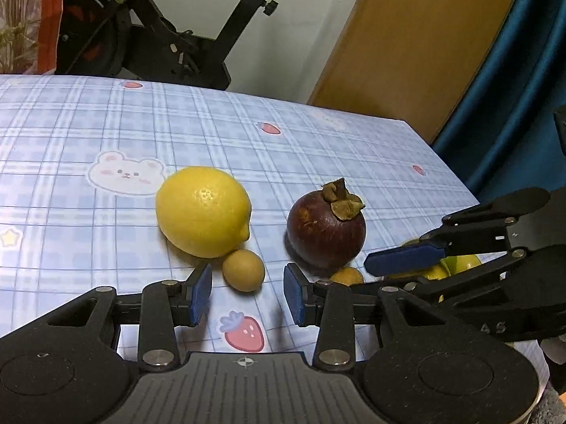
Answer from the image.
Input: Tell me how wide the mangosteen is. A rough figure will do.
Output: About 6 cm, judging by the image.
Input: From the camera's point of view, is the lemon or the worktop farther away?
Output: The worktop, I'd say.
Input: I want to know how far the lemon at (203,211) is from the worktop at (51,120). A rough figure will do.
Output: It's about 19 cm.
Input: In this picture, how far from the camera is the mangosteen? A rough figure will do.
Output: About 18 cm from the camera.
